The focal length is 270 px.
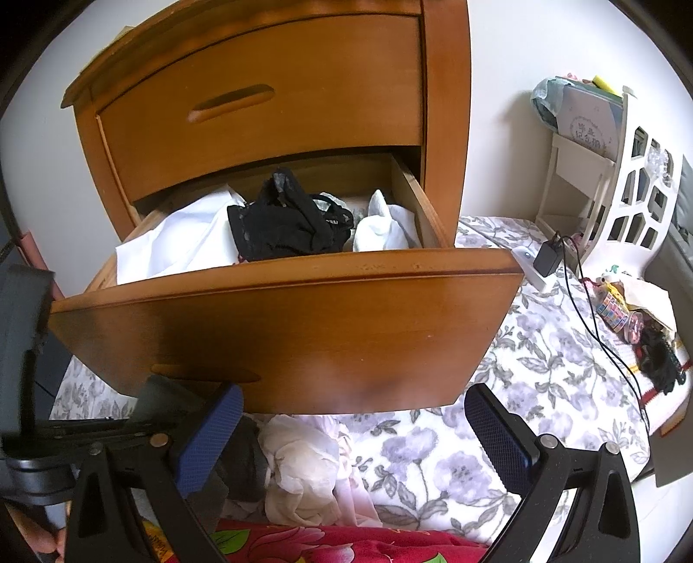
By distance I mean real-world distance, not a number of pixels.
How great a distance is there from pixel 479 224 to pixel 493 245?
0.09 meters

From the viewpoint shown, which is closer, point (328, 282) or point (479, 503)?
point (328, 282)

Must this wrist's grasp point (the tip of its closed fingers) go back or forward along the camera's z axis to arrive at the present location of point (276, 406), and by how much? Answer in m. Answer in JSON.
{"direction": "forward", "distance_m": 0.069}

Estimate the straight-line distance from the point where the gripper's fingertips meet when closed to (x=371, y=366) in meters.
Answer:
0.02

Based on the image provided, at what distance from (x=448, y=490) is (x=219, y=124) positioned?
0.48 m

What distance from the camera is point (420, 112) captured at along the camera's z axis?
0.21 m

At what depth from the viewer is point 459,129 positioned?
0.21 meters

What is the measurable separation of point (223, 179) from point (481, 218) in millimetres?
626

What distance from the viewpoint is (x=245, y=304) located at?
0.11 metres

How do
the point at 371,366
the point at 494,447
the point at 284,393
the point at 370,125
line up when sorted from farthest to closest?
the point at 370,125, the point at 284,393, the point at 371,366, the point at 494,447

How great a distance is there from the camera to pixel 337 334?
0.13 metres

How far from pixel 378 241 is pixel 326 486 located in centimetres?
23.2

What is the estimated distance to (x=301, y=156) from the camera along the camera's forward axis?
13.32 inches

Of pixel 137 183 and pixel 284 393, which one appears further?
pixel 137 183

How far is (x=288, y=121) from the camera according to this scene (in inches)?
8.37

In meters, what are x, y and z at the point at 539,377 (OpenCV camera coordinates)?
(0.291, 0.112, 0.325)

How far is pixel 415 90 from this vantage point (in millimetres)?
188

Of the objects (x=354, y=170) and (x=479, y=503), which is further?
(x=354, y=170)

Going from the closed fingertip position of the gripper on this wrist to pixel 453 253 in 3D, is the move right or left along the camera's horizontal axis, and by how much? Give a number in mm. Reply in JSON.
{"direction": "right", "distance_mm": 42}

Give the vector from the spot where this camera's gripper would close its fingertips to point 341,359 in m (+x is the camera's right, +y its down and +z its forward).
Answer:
(-0.007, -0.006, 0.016)

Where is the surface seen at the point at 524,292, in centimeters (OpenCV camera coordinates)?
(34.1, -2.4, 44.5)

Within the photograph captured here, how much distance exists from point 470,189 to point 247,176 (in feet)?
1.80

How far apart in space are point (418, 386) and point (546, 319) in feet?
1.26

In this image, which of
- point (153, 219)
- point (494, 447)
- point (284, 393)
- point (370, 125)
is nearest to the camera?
point (494, 447)

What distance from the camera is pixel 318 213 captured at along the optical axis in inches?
8.30

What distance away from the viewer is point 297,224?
201 mm

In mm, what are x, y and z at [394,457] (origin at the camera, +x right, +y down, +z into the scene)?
(53, 185, 283)
